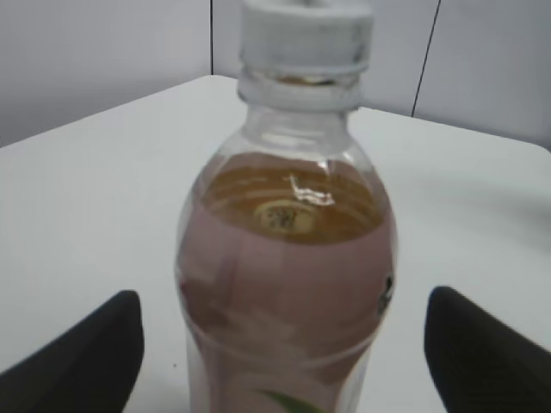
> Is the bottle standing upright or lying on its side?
Standing upright
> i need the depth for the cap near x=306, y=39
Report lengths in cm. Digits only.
65.7
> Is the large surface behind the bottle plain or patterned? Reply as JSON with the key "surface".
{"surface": "plain"}
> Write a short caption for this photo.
Bottle between two dark gripper fingers
